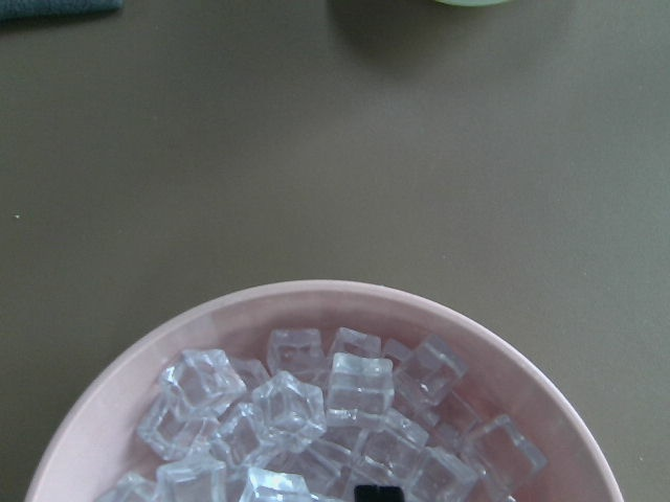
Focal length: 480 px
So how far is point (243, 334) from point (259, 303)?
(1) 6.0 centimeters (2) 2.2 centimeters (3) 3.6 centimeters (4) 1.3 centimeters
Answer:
3
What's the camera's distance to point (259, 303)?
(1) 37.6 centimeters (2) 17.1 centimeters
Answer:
2
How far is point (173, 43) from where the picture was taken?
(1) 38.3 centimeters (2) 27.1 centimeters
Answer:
2
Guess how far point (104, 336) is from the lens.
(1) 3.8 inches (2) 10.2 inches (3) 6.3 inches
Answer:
2
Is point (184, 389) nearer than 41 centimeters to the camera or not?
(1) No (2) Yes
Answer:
2
